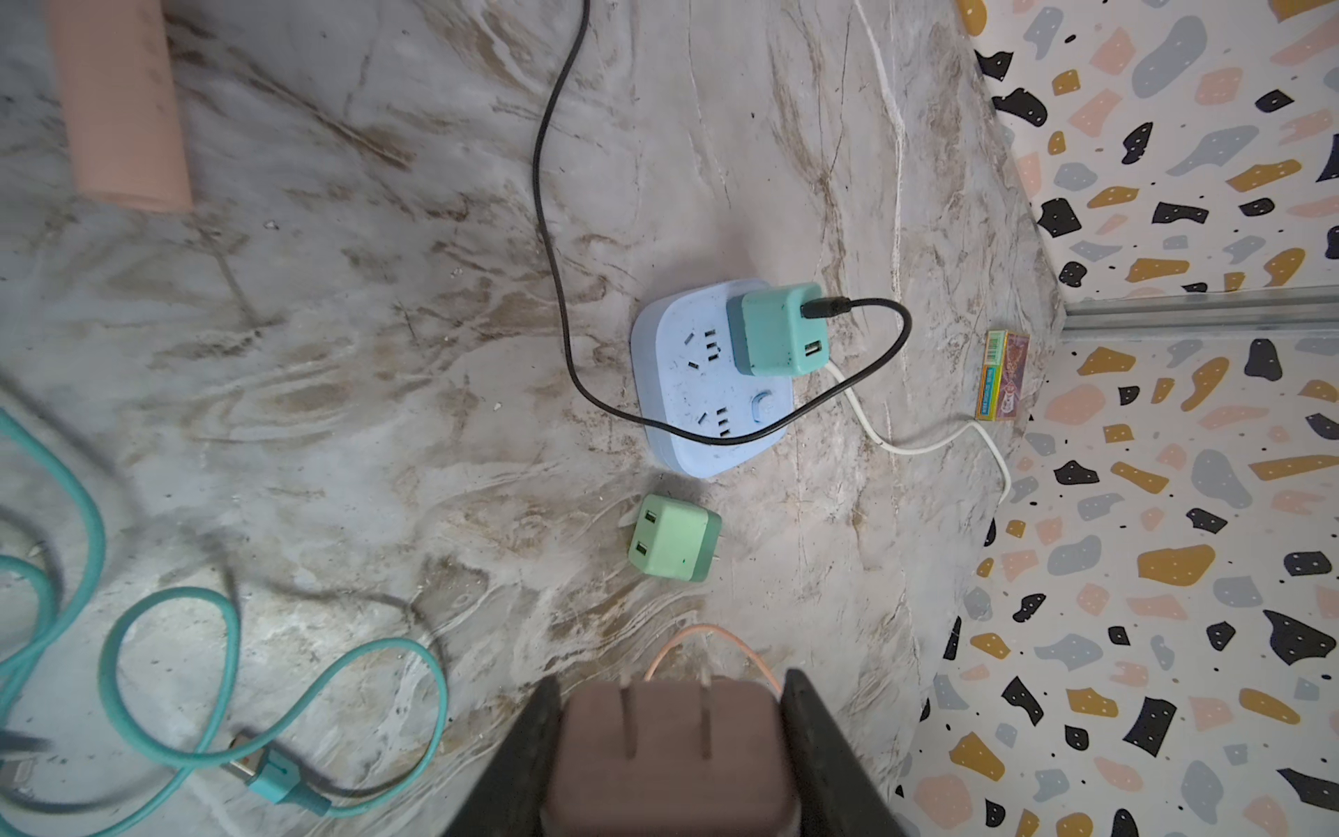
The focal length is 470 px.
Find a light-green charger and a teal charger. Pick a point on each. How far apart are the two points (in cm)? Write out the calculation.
Light-green charger: at (674, 539), depth ≈ 26.8 cm
Teal charger: at (772, 333), depth ≈ 23.4 cm
Gap in the image plane ≈ 11.4 cm
Depth gap = 26.8 - 23.4 = 3.4 cm
Total distance = sqrt(gap in the image plane^2 + depth gap^2) = sqrt(11.4^2 + 3.4^2) = 11.9 cm
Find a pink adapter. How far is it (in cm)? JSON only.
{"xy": [667, 761], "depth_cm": 7.5}
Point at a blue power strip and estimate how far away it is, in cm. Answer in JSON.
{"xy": [695, 406], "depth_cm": 25.6}
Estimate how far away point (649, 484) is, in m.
0.28
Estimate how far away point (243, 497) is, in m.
0.18
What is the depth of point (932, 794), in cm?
56.6
